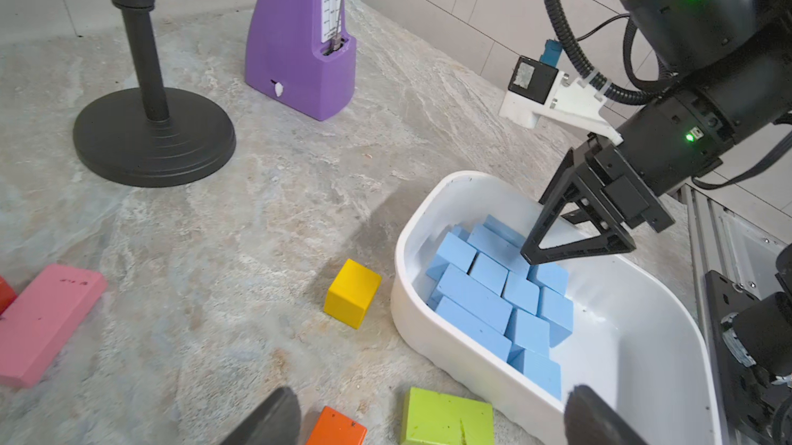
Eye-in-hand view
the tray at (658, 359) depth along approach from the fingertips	0.14 metres
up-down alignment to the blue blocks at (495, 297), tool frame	0.11 metres down
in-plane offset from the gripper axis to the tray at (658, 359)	0.18 metres right and 0.16 metres down
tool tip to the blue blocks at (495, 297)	0.19 metres
